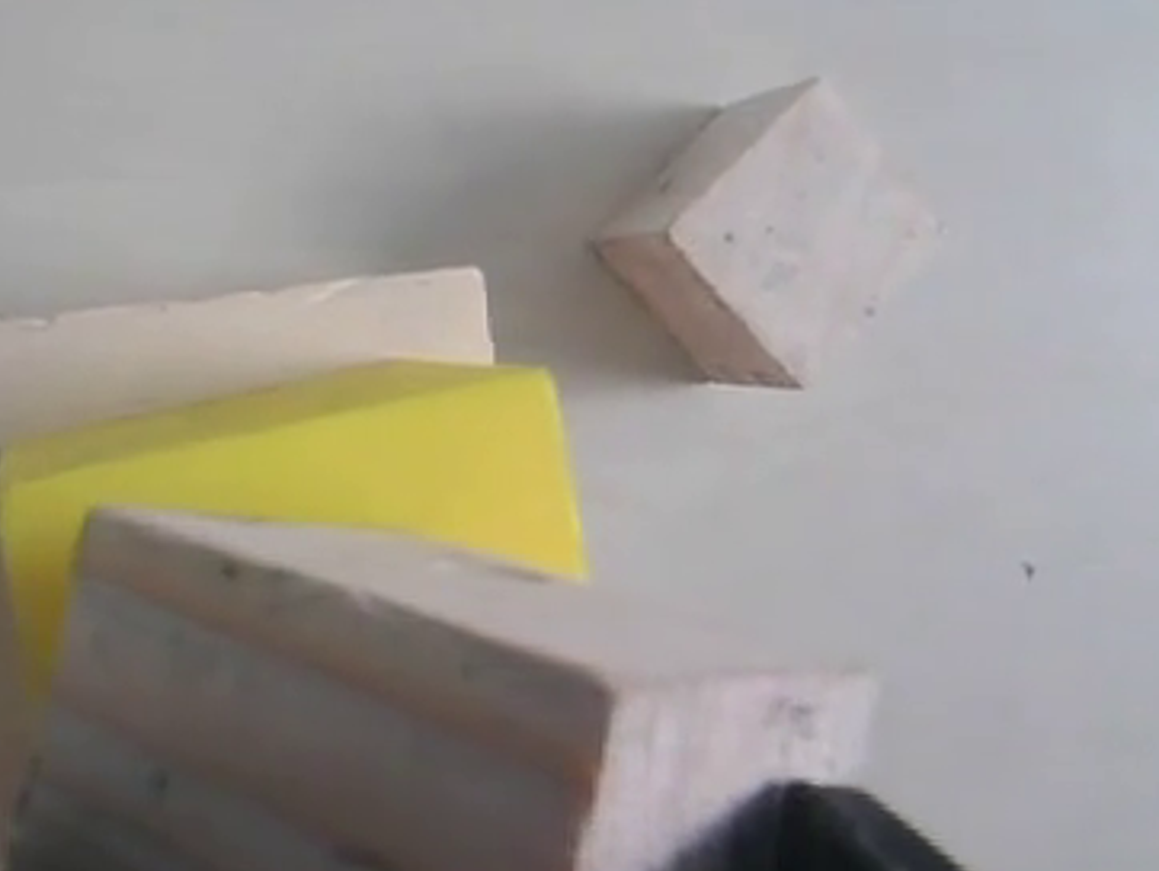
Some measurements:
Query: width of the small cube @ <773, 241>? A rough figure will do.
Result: 49 millimeters.
